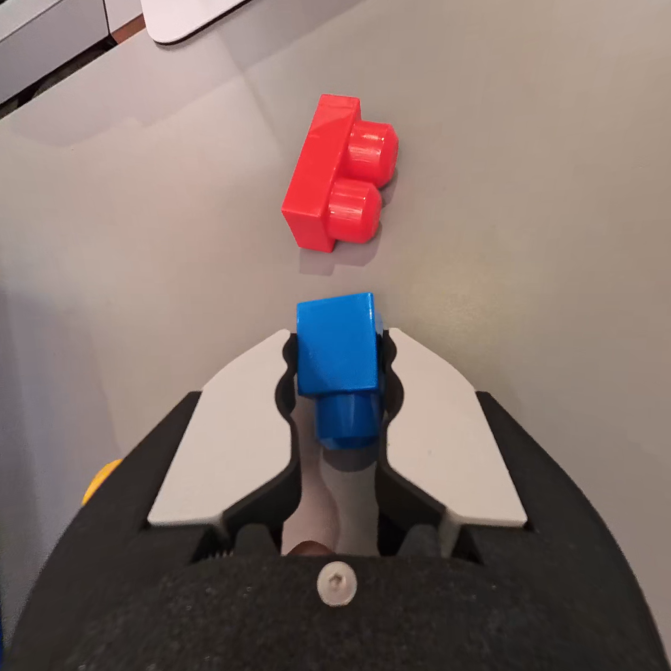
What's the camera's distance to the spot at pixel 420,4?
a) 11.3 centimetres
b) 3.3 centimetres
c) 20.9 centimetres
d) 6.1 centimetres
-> c)
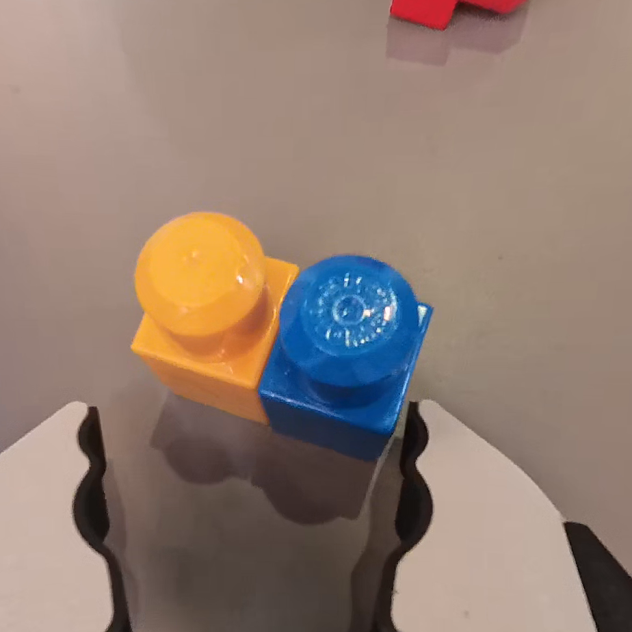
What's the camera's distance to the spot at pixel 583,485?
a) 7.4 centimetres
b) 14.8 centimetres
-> b)
